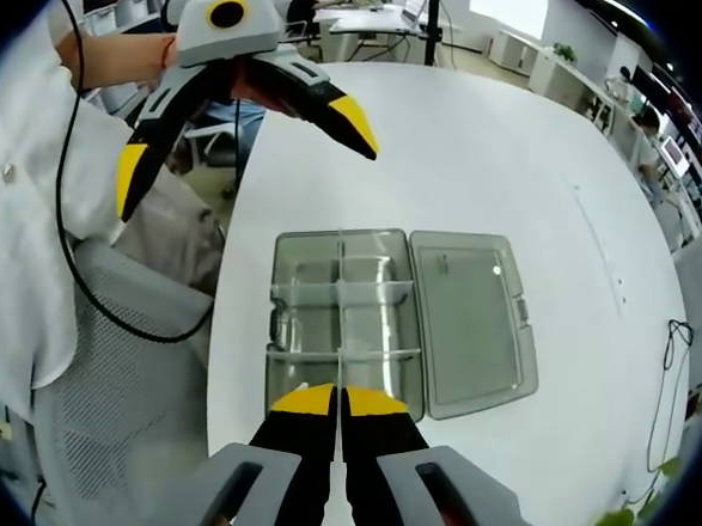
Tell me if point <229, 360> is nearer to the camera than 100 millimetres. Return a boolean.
False

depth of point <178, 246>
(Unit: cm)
Point <178, 246> is at a depth of 26.4 centimetres.

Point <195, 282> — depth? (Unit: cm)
Relative to the camera, point <195, 282> sits at a depth of 30.4 centimetres.

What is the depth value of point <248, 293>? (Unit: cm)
Relative to the camera, point <248, 293> sits at a depth of 24.2 centimetres.

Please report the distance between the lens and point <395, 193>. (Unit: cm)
Point <395, 193> sits 29.9 centimetres from the camera.

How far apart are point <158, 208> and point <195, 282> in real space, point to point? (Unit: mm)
The distance from point <158, 208> to point <195, 282> is 123 millimetres.

